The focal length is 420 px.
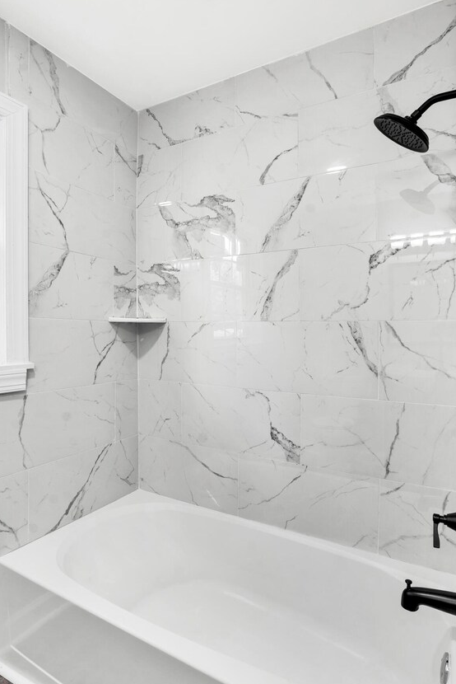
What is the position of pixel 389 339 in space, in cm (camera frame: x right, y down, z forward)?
(62, -1, 158)

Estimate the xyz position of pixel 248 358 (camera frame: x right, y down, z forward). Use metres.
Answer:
(0.09, 0.07, 1.92)

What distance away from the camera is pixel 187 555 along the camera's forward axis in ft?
6.74

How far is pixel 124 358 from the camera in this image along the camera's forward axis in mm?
2223

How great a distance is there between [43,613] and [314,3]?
237cm

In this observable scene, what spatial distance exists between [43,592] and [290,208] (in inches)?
67.8

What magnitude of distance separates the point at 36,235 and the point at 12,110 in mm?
480

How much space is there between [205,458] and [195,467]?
84 millimetres

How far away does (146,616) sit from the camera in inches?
71.0

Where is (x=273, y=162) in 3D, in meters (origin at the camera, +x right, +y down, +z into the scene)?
(0.20, -0.79, 1.82)

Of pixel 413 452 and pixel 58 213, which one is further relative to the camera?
pixel 58 213

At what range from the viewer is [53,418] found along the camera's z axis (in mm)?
1862

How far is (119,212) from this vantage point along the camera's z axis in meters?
2.17

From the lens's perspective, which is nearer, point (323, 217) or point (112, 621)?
point (112, 621)

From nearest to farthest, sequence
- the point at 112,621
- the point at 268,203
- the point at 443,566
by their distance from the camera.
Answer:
1. the point at 112,621
2. the point at 443,566
3. the point at 268,203

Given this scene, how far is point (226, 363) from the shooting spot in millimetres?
1982

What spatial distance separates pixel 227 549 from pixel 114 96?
2278mm

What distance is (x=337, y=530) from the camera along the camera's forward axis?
1.73 metres

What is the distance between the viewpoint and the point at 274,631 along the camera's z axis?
1.70m

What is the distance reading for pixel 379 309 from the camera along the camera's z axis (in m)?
1.60

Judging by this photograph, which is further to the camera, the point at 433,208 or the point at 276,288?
the point at 276,288

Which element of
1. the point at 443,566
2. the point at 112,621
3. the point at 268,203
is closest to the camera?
the point at 112,621

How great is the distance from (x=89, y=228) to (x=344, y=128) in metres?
1.23
